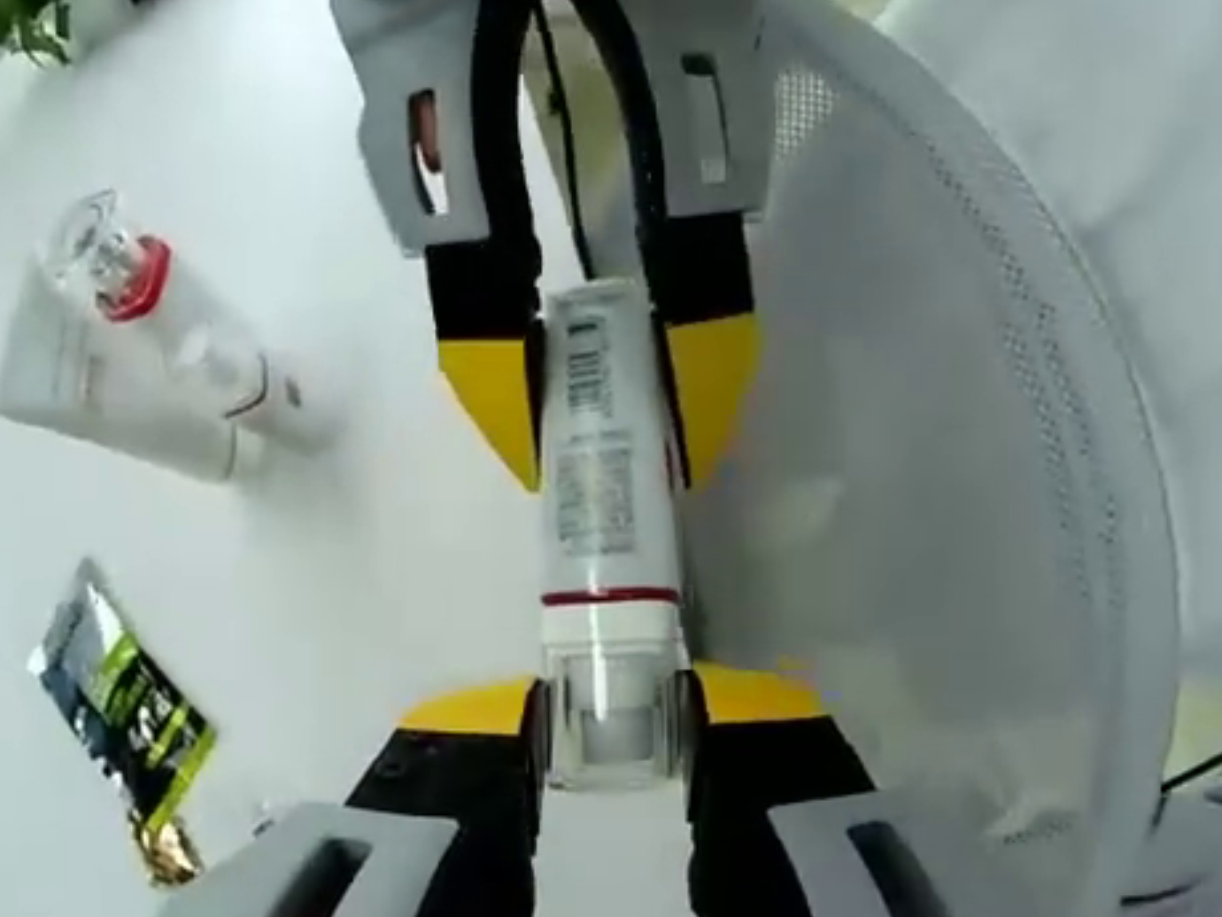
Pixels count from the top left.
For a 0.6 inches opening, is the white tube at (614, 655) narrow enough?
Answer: No.
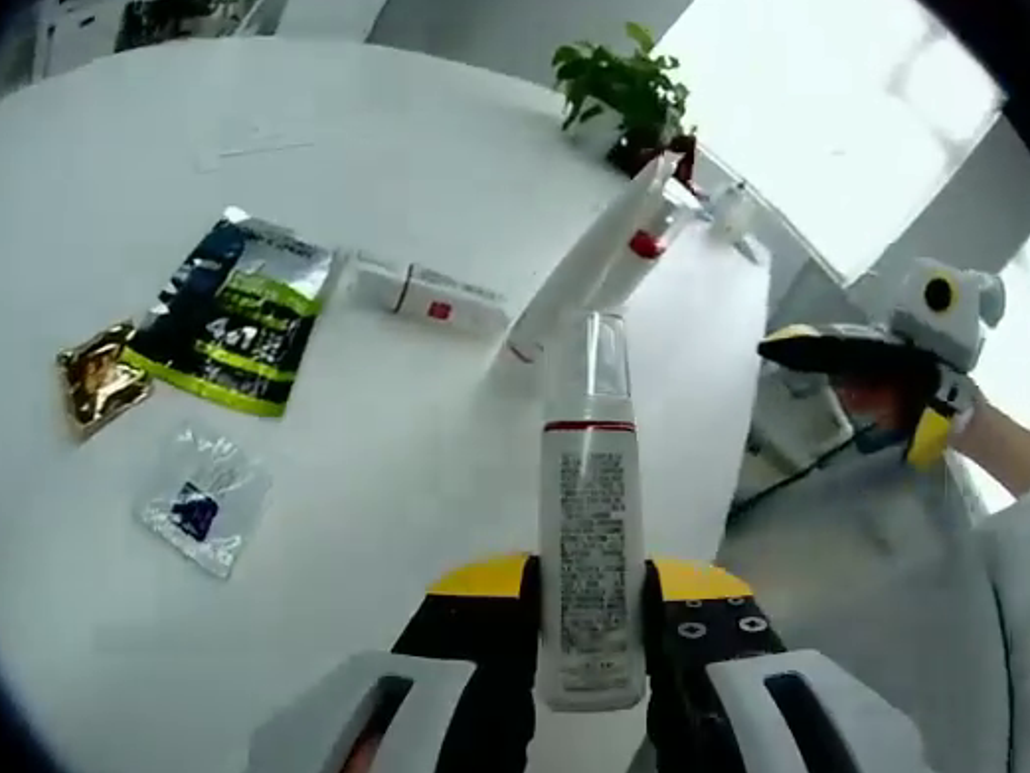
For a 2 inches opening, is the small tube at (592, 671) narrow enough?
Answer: Yes.
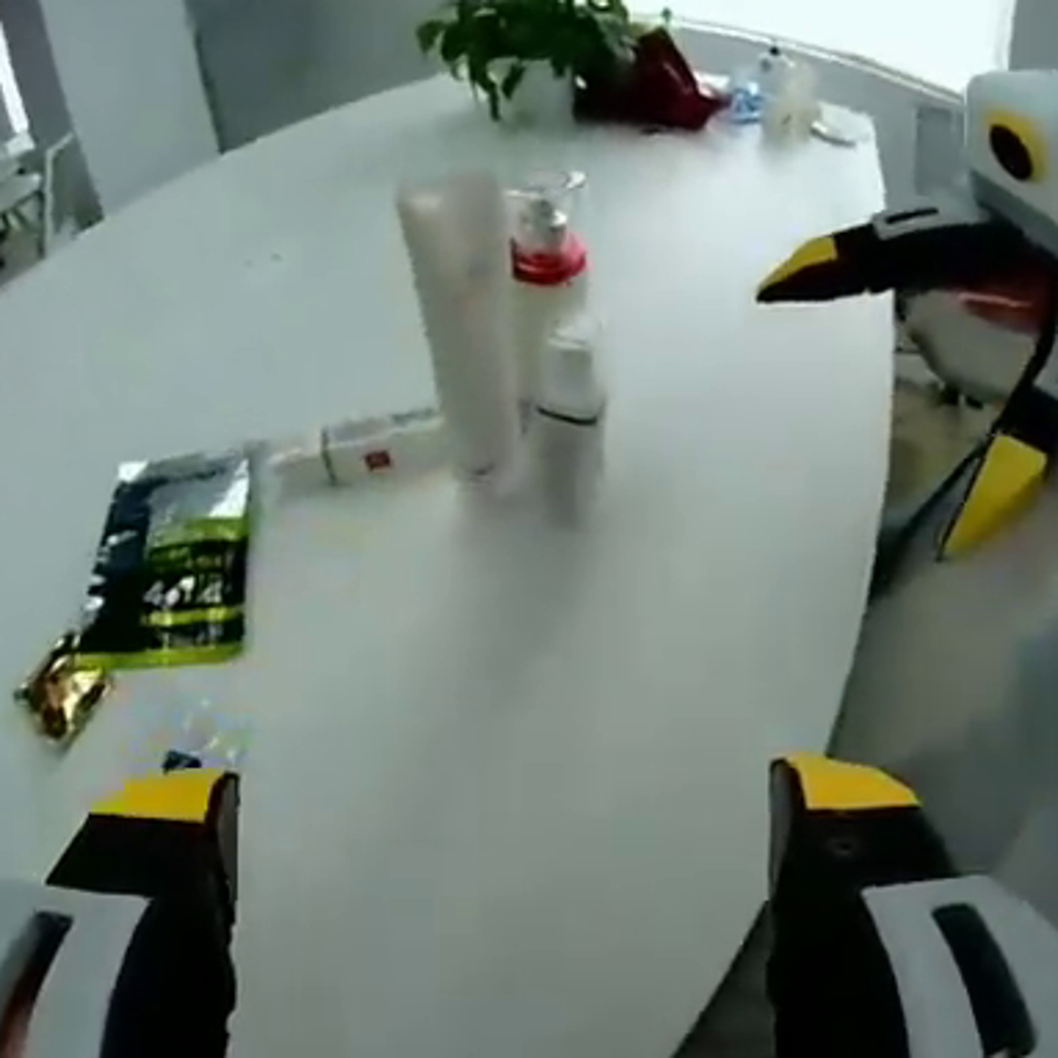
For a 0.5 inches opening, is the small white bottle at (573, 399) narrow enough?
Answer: No.
